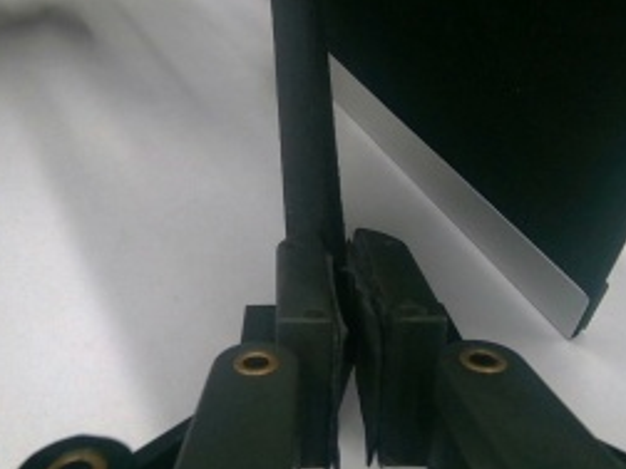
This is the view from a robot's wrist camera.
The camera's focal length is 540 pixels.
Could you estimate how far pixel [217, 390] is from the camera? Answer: Roughly 6.3 centimetres.
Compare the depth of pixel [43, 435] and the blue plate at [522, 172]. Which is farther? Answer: I can't find the blue plate in this picture.
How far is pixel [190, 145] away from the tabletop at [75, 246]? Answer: Roughly 5.6 centimetres.
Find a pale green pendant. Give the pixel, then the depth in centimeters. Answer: There isn't a pale green pendant in this view.
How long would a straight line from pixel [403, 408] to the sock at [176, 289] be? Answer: I don't see the sock anywhere in the frame.
